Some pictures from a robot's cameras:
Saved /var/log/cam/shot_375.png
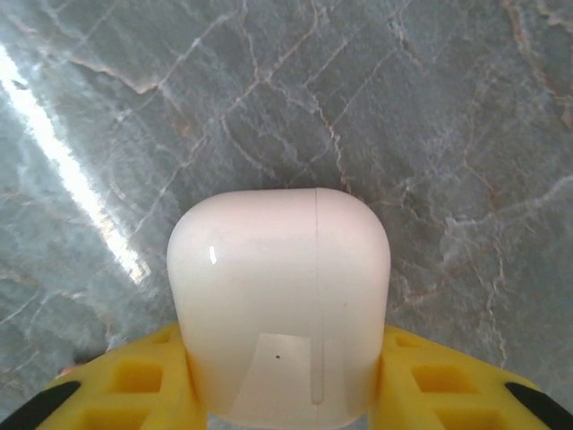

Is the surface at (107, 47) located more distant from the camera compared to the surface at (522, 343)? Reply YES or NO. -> NO
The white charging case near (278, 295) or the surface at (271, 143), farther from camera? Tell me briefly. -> The surface at (271, 143) is further away.
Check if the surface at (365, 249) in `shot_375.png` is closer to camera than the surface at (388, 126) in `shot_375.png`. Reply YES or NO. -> YES
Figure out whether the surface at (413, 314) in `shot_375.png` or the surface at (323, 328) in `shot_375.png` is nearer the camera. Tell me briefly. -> The surface at (323, 328) in `shot_375.png` is in front.
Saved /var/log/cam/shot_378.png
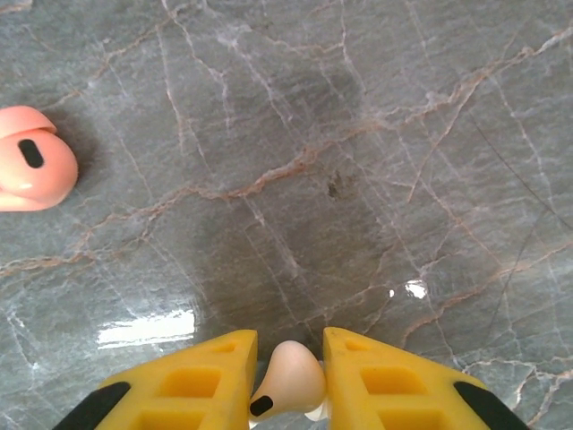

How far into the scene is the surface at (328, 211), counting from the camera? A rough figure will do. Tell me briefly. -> Approximately 86 millimetres.
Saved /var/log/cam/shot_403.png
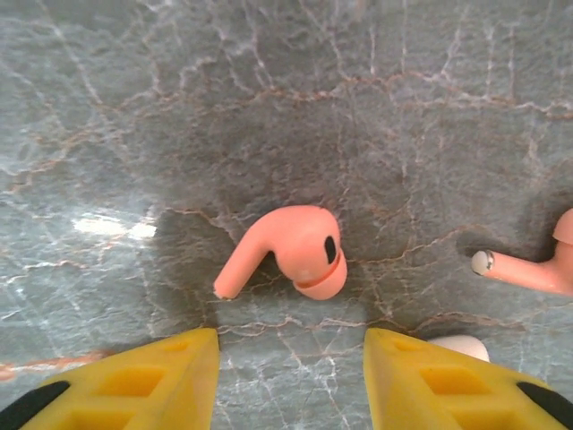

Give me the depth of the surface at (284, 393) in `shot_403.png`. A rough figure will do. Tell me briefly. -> About 104 millimetres.
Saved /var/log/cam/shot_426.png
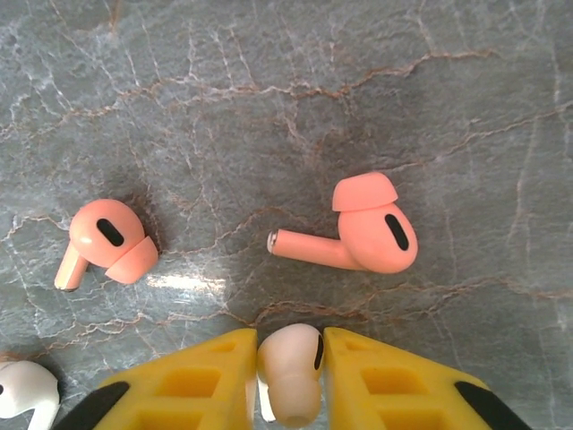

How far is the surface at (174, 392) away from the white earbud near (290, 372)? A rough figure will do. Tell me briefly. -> Around 27 millimetres.
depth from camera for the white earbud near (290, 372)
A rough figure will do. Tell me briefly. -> Looks like 82 millimetres.
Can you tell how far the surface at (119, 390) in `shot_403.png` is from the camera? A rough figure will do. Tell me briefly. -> 70 millimetres from the camera.
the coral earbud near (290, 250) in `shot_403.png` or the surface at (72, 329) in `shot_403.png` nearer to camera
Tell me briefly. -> The coral earbud near (290, 250) in `shot_403.png` is closer to the camera.
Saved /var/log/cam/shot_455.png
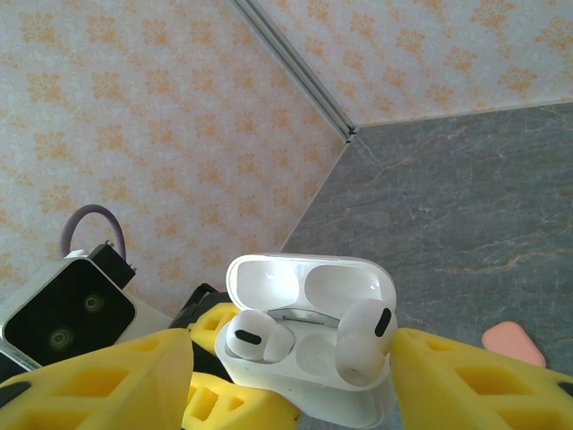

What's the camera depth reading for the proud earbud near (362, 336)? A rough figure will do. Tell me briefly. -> The proud earbud near (362, 336) sits about 96 millimetres away.
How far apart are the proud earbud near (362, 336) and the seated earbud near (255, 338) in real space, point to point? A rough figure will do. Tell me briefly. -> Roughly 36 millimetres in a straight line.
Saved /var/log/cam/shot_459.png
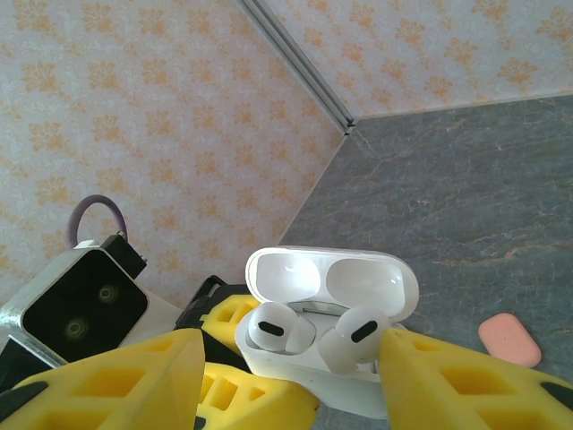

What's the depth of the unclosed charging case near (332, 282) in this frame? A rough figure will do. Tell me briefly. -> Roughly 115 millimetres from the viewpoint.
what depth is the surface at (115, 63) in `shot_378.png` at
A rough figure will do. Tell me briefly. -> That's 78 millimetres.
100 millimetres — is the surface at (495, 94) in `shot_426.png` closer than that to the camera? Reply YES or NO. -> YES
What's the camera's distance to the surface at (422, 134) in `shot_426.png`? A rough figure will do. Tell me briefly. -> Maybe 75 millimetres.
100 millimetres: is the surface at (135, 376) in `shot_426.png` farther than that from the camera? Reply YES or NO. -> NO
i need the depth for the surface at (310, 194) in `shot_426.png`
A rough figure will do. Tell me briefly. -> 82 millimetres from the camera.
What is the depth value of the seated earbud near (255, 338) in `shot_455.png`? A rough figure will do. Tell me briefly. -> Somewhere near 112 millimetres.
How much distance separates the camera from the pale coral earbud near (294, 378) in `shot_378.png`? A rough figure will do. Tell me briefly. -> Estimated at 86 millimetres.
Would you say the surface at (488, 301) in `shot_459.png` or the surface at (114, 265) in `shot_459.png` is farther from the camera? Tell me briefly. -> The surface at (488, 301) in `shot_459.png` is deeper.
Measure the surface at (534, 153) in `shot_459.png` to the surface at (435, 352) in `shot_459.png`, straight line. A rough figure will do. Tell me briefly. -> 542 millimetres
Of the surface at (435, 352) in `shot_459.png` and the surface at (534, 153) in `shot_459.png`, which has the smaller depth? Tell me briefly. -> Looks like the surface at (435, 352) in `shot_459.png`.
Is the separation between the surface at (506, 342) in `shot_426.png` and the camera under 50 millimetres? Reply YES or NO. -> NO
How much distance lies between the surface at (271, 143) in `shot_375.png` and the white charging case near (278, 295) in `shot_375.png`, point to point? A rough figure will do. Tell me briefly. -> roughly 37 millimetres
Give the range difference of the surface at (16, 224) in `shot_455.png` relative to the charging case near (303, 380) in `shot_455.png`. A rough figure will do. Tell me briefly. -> The surface at (16, 224) in `shot_455.png` sits 474 millimetres further back.
